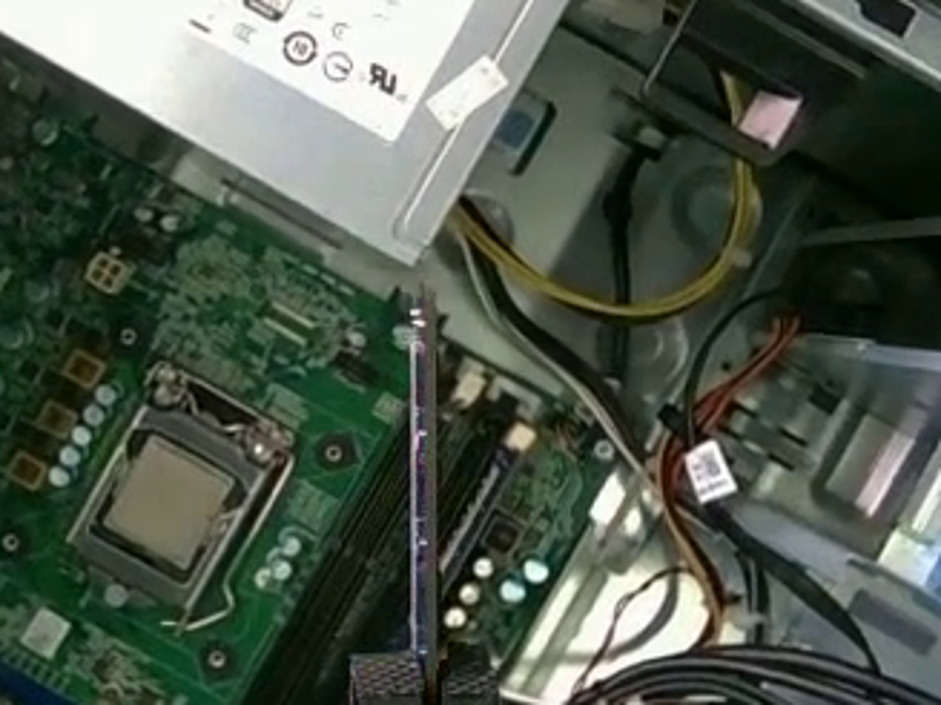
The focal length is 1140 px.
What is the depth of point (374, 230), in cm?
22.1
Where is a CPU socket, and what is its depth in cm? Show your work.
Position in the image: (202, 462)
Opposite edges: (135, 588), (232, 399)
Size in the image = √((232 − 135)² + (588 − 399)²) = 212 px
Physical size ≈ 6.6 cm
Depth = focal length × physical size ÷ size in the image = 1140 × 6.6 ÷ 212 = 35.5 cm
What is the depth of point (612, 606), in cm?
36.8
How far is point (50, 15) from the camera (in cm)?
22.2
